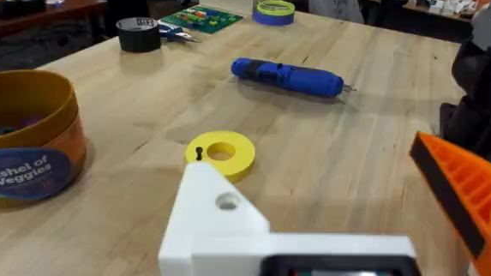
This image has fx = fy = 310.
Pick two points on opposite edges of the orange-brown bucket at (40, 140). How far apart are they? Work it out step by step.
Real span: about 15.3 cm
Edge pixels: (41, 70), (41, 199)
Apparent span = 199 - 70 = 129 px
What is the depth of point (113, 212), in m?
0.34
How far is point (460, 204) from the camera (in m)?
0.16
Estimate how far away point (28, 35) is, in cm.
302.9
